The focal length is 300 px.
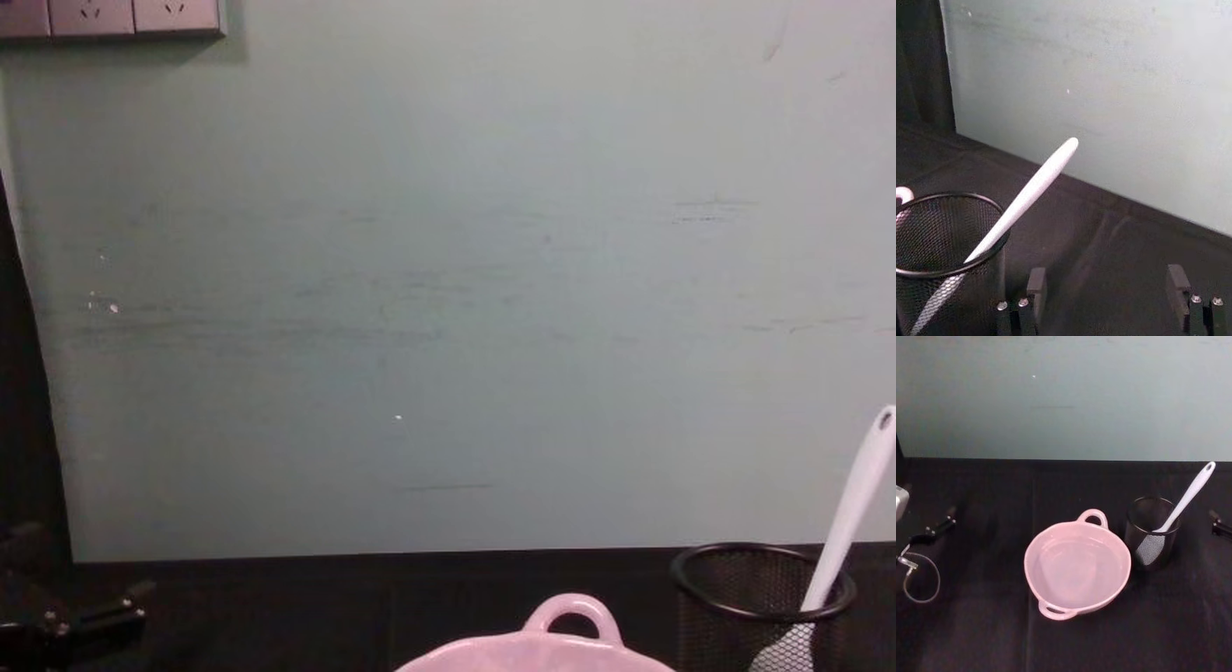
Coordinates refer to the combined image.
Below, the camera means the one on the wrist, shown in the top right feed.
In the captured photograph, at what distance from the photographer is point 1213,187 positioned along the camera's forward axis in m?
0.69

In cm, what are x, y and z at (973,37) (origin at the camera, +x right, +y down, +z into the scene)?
(-25.5, -37.1, 86.1)

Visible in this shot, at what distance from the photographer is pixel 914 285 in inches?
7.46

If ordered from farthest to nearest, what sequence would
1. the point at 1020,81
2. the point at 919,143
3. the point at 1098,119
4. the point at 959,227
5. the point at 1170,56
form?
the point at 1020,81 > the point at 1098,119 > the point at 1170,56 > the point at 919,143 > the point at 959,227

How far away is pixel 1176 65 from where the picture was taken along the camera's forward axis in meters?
0.62

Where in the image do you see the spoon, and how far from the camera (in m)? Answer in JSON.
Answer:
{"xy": [1015, 211], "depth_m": 0.192}

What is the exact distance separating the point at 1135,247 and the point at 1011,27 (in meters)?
0.67

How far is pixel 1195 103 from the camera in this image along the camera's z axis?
63.2 cm

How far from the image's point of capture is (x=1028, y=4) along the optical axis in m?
0.73

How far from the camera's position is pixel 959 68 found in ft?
3.08

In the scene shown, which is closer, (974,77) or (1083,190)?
(1083,190)

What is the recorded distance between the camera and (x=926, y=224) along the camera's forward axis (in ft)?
0.82

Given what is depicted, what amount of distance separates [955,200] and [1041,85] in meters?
0.61

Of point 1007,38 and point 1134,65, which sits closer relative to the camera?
point 1134,65

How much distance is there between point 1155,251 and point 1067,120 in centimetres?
52.5

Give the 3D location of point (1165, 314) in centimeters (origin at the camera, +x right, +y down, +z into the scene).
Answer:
(10.1, 14.7, 29.2)

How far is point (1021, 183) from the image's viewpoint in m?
0.45

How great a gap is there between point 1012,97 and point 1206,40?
1.750 feet
